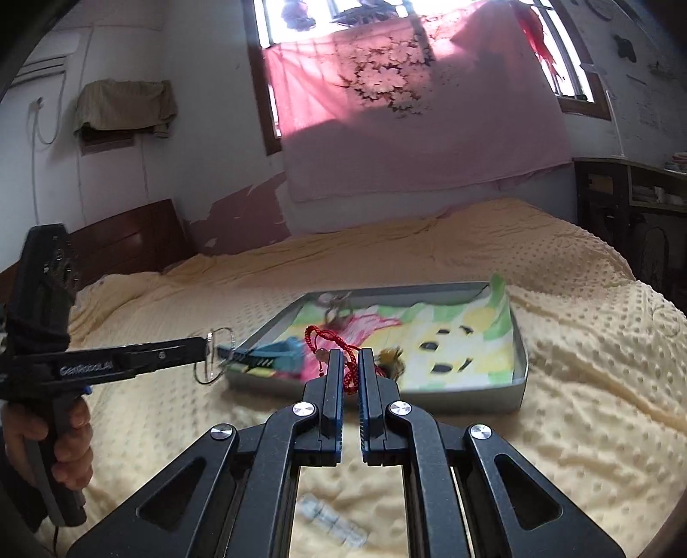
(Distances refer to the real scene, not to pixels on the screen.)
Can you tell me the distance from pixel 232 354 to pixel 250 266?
95.4cm

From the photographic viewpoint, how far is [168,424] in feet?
0.83

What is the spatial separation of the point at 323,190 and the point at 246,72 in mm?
895

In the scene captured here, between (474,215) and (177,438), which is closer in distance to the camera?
(177,438)

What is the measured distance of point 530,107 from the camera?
68.7cm

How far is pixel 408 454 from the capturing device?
63mm

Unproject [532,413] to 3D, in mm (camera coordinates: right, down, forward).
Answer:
(164, 108, 170)

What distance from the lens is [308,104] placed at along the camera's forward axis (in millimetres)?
1044

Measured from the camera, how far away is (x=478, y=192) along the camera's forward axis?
95.7 cm

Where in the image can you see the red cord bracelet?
[339, 344]

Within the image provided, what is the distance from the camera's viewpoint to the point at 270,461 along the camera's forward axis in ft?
0.18

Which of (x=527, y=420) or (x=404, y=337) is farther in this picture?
(x=404, y=337)

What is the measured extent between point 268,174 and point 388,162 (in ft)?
2.11

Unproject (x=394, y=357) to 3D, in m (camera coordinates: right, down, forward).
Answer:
(0.054, 0.075, 0.282)

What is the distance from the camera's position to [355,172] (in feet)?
3.63

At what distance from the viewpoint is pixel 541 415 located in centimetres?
16.3

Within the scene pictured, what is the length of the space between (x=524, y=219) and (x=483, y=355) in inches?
23.53

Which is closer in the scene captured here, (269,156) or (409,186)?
(409,186)
